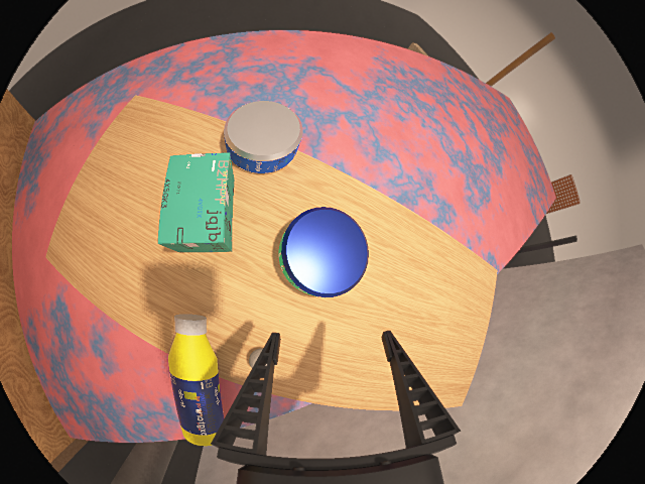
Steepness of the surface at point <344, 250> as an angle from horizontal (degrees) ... 0
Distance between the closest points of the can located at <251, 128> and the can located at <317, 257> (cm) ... 5.9
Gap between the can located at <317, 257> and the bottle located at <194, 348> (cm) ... 8.4
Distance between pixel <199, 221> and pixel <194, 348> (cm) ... 10.4
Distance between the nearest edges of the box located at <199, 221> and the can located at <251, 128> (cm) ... 1.4
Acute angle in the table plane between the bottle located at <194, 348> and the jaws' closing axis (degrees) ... 89
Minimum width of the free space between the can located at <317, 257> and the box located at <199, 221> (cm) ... 4.7
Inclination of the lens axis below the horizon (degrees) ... 70
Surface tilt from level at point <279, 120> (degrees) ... 0
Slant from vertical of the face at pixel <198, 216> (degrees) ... 90
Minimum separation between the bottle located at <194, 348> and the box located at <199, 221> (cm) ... 5.9
